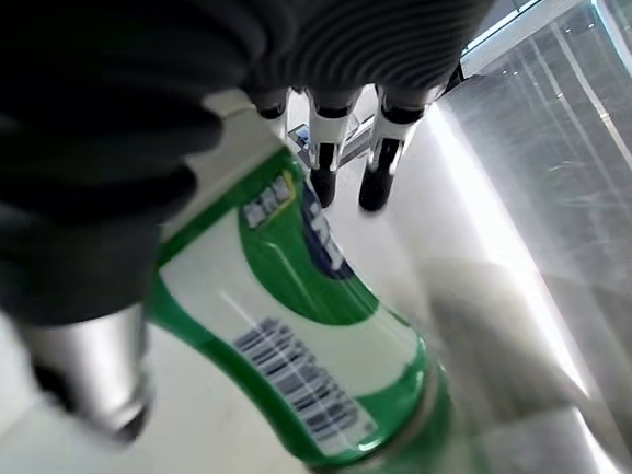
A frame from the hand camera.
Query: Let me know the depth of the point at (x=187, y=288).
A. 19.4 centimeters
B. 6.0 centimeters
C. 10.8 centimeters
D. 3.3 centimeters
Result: B
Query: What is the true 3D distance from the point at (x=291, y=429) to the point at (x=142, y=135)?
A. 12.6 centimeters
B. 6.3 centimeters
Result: B
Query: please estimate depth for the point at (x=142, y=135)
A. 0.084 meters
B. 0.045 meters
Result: B
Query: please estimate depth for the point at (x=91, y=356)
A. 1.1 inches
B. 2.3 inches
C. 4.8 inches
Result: B
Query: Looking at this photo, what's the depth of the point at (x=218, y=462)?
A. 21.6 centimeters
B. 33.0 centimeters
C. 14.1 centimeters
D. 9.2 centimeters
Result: C
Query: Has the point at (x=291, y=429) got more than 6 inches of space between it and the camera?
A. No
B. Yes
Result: A
